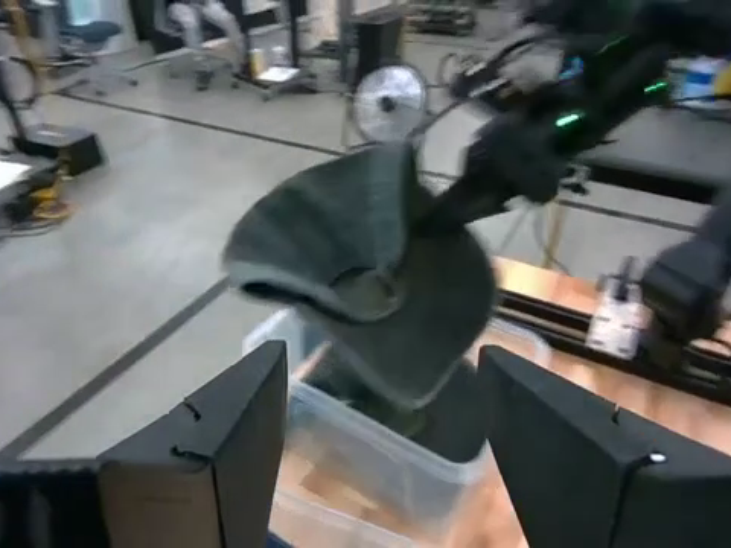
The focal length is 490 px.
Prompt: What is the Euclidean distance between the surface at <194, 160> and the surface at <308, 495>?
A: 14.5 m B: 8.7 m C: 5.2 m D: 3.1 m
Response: D: 3.1 m

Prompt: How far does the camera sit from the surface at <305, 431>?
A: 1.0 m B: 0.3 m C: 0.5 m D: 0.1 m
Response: C: 0.5 m

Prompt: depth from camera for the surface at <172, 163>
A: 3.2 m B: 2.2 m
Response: A: 3.2 m

